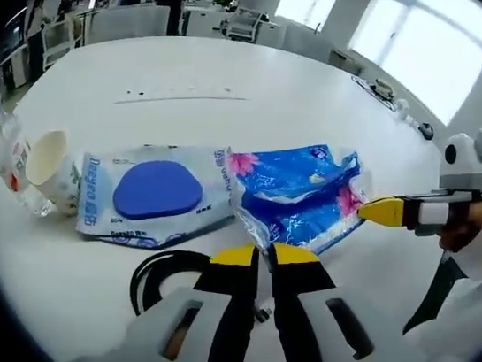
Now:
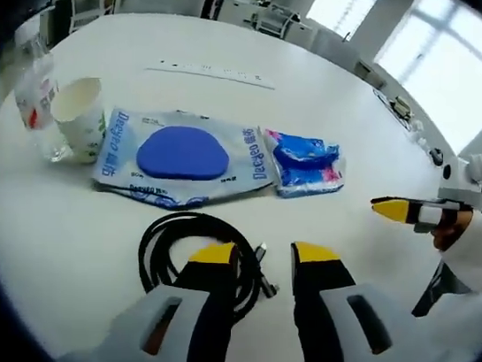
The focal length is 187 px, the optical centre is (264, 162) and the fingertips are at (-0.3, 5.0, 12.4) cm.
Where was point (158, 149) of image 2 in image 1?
[132, 189]
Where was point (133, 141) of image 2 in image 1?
[107, 185]
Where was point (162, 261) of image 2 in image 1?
[153, 299]
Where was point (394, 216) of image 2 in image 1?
[386, 221]
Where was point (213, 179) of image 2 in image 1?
[189, 211]
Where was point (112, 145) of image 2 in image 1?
[89, 194]
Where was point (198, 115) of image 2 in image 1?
[166, 145]
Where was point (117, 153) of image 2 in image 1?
[94, 201]
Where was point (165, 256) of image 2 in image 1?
[156, 294]
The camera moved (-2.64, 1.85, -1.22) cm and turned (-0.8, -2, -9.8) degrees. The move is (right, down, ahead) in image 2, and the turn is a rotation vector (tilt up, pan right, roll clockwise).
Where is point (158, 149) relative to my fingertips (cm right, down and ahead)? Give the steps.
Match in image 1: (132, 189)
Lens distortion: too large to triangulate
Depth ≈ 18.9 cm
Right of the camera ≈ -12.1 cm
Down from the camera ≈ -1.5 cm
Offset = (right, down, depth) − fingertips = (-12.1, -1.5, 18.9) − (-0.3, 5.0, 12.4) = (-11.8, -6.5, 6.5) cm
Between the fingers? no
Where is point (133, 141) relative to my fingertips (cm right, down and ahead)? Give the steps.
Match in image 1: (107, 185)
Lens distortion: too large to triangulate
Depth ≈ 18.0 cm
Right of the camera ≈ -15.5 cm
Down from the camera ≈ -2.5 cm
Offset = (right, down, depth) − fingertips = (-15.5, -2.5, 18.0) − (-0.3, 5.0, 12.4) = (-15.2, -7.5, 5.6) cm
Between the fingers? no
